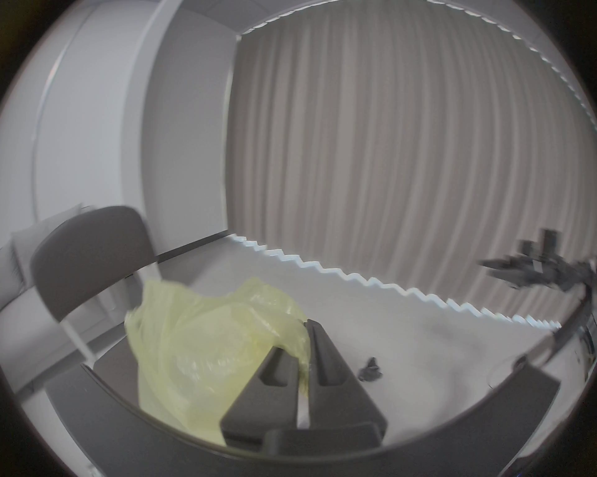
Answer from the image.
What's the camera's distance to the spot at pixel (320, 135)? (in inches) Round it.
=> 46in
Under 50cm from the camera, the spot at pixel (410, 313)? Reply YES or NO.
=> NO
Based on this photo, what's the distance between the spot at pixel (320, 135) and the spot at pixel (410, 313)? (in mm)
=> 1586mm
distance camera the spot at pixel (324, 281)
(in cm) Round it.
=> 139cm
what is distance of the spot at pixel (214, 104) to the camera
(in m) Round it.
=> 1.39m
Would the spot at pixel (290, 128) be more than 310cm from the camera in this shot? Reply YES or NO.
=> NO
